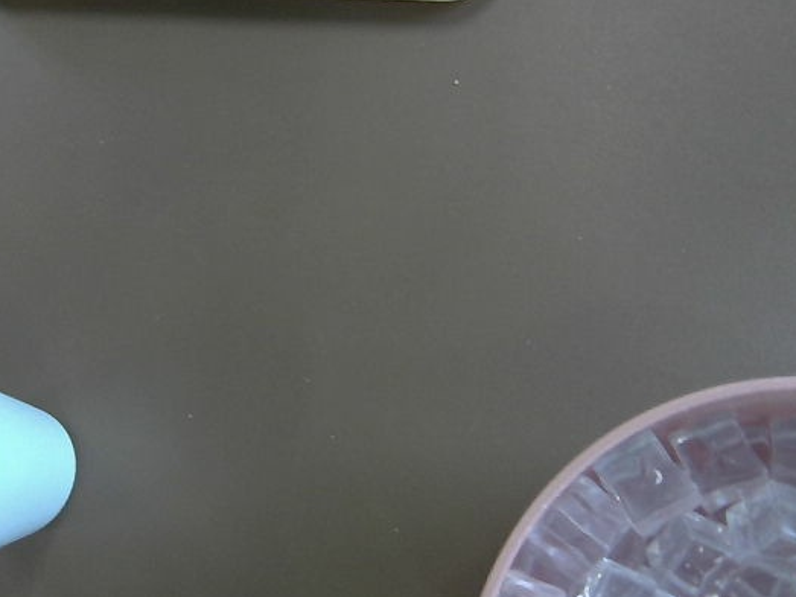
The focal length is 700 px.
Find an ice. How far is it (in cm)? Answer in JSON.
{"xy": [653, 489], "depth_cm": 23.0}
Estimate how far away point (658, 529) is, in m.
0.230
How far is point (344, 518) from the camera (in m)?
0.298
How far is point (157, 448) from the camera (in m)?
0.313
